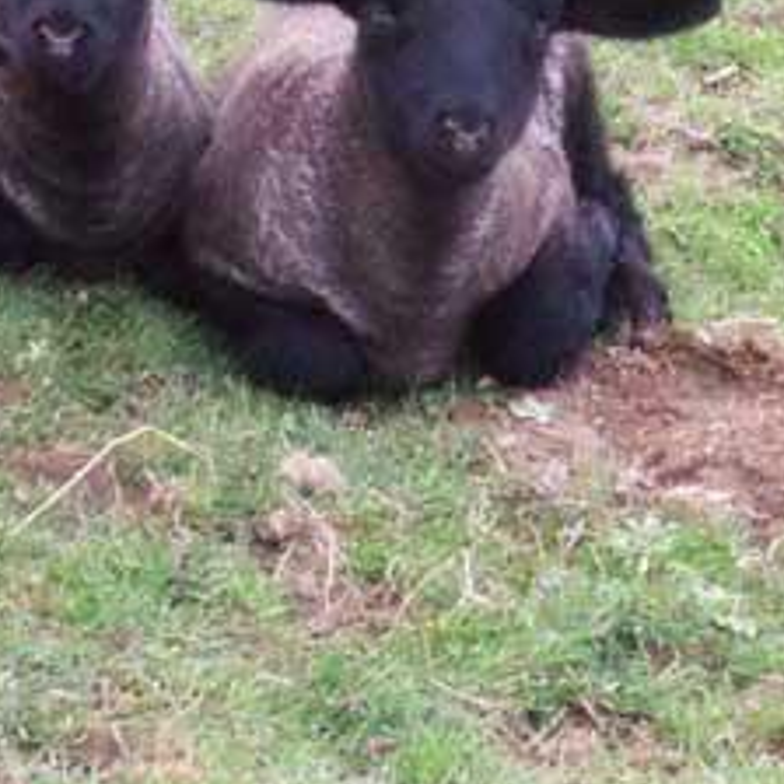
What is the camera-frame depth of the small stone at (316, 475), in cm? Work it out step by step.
Edge pixels: (278, 467), (345, 482)
Actual span across the line of sight ≈ 18.3 cm
Span in the image = √((345 − 278)² + (482 − 467)²) = 69 px
Focal length ≈ 2860 px
Distance = focal length × actual span / span in the image = 2860 × 18.3 / 69 = 758.5 cm
